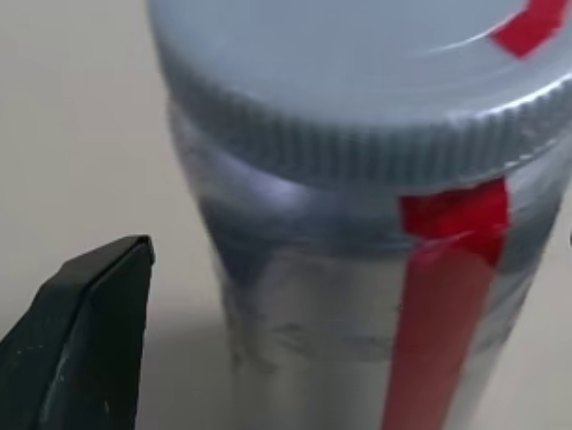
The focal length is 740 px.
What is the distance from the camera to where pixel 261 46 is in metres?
0.069

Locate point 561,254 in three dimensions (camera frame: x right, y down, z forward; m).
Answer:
(0.072, 0.010, 0.190)

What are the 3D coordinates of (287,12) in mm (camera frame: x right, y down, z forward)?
(0, -20, 72)

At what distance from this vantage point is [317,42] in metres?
0.070

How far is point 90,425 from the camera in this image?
91mm

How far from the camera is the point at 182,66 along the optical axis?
70mm

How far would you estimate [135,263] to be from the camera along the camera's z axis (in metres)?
0.112

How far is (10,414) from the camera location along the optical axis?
0.259 feet

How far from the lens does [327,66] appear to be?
6.8 cm

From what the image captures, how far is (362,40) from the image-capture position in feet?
0.228

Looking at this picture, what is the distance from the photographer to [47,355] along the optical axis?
0.086 metres
